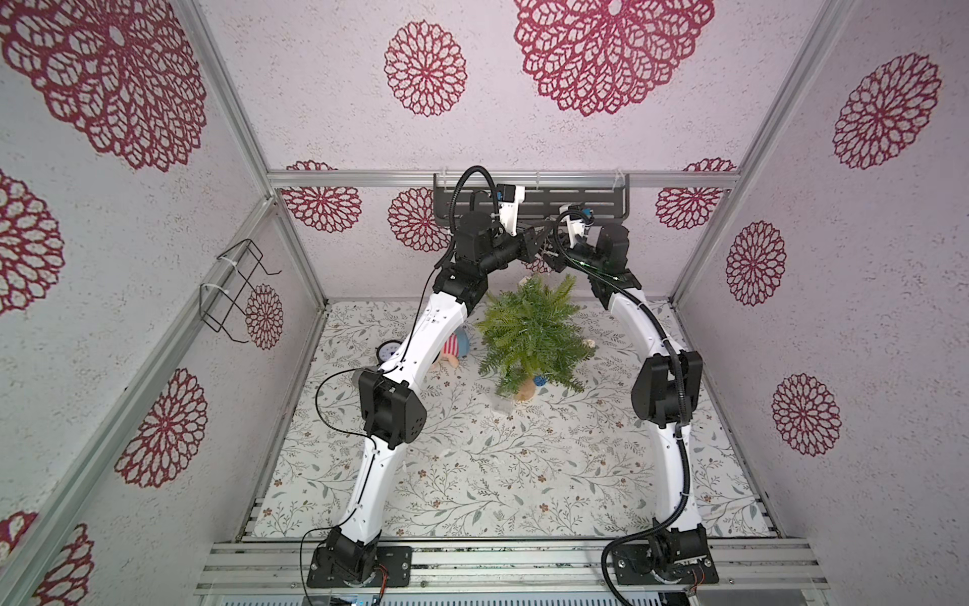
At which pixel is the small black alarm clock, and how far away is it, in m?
(387, 348), 1.075 m
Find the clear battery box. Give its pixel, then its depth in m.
(497, 403), 0.962 m
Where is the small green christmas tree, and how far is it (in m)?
(531, 333), 0.764 m
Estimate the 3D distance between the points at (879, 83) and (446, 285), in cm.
81.4
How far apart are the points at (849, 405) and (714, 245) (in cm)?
55.3
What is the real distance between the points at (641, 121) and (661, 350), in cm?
56.3
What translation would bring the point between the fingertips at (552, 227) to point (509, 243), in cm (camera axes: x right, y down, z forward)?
-9.3, 4.7, -5.9
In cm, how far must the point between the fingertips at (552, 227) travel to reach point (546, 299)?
14.8
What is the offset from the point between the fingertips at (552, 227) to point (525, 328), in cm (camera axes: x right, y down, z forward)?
-5.5, 20.8, -0.2
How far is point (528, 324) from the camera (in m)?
0.768
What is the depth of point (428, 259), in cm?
115.8
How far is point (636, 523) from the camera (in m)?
0.812
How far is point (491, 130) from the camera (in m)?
0.872
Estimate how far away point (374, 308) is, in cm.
121.9
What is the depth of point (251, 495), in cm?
89.1
